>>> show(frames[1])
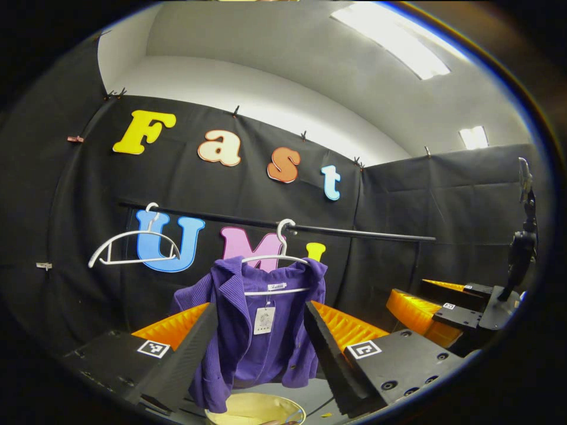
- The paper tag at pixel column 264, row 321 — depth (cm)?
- 37.8 cm
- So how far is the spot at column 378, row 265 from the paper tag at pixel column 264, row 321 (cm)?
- 90.7 cm
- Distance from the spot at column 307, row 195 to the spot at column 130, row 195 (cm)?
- 94.3 cm
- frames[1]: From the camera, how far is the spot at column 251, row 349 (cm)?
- 34.7 cm
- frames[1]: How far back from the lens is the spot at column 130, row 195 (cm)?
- 64.1 cm
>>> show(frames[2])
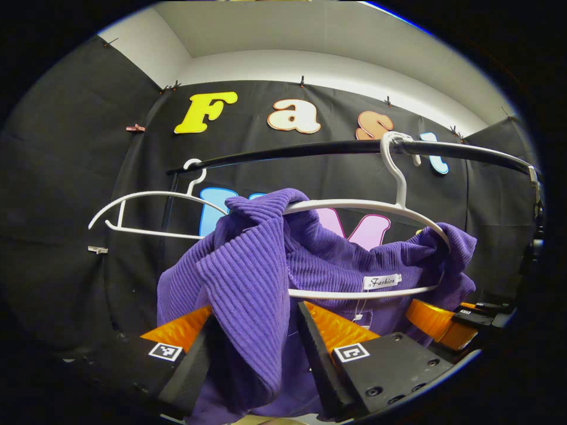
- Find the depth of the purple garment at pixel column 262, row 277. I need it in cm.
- 9.0 cm
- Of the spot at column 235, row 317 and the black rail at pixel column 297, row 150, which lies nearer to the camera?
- the spot at column 235, row 317
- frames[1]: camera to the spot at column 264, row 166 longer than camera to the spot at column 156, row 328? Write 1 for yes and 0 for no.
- 1
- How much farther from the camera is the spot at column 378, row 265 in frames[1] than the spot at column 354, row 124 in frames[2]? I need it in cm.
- 29.0 cm
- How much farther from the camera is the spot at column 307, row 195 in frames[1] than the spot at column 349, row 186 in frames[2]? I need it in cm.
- 40.6 cm
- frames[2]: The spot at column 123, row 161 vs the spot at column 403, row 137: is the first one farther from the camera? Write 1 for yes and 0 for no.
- 1
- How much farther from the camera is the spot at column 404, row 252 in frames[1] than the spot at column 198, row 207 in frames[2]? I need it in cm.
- 22.8 cm
